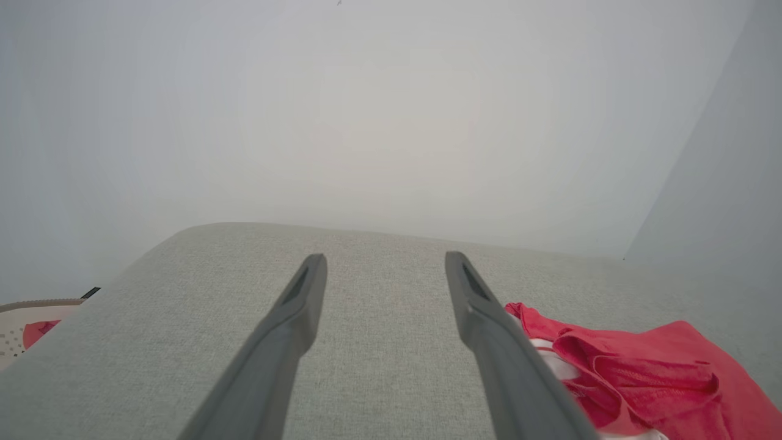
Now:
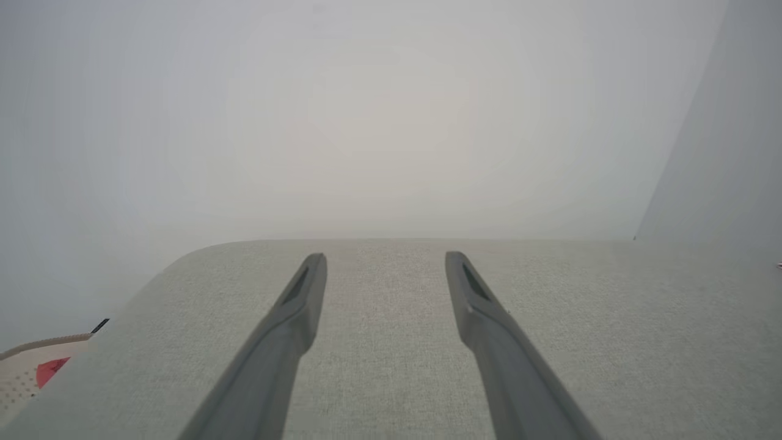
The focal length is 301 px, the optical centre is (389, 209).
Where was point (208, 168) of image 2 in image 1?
[215, 146]
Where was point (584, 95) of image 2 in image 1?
[589, 115]
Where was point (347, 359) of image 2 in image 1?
[341, 339]
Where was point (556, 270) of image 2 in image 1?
[546, 278]
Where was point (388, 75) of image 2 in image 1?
[402, 74]
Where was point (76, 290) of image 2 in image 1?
[69, 254]
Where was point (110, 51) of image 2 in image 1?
[132, 20]
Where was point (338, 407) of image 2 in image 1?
[330, 383]
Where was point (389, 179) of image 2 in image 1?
[392, 177]
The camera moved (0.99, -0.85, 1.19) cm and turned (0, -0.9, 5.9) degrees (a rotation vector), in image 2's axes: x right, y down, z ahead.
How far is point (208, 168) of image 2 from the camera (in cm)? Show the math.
Match in image 1: (215, 146)
Lens distortion: small
Corrected for the turn = (215, 146) rotated by (0, 0.9, -5.9) degrees = (216, 164)
Parallax in x = 216 - 208 = 8 px, too small to triangulate
Depth: about 60.3 cm
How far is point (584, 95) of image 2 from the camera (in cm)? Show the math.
Match in image 1: (589, 115)
Lens distortion: small
Corrected for the turn = (589, 115) rotated by (0, 0.9, -5.9) degrees = (585, 94)
Parallax in x = 585 - 584 = 1 px, too small to triangulate
Depth: about 57.6 cm
